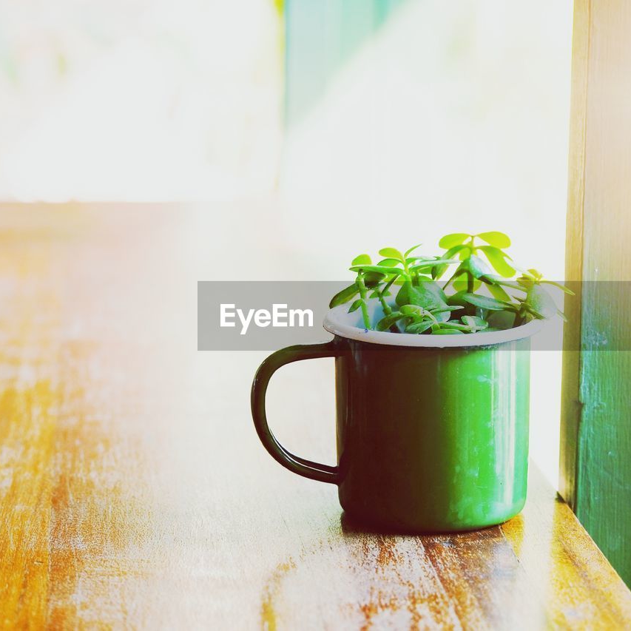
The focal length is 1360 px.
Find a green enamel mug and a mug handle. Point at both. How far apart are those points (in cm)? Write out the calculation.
Green enamel mug: at (419, 424), depth ≈ 54.0 cm
Mug handle: at (262, 410), depth ≈ 55.8 cm
Offset across the image ≈ 6.3 cm
Depth offset = 55.8 − 54.0 = 1.8 cm
Total distance = √(offset across the image² + depth offset²) = √(6.3² + 1.8²) = 6.6 cm
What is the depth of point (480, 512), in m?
0.554
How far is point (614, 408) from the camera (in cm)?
59.9
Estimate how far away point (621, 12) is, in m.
0.574
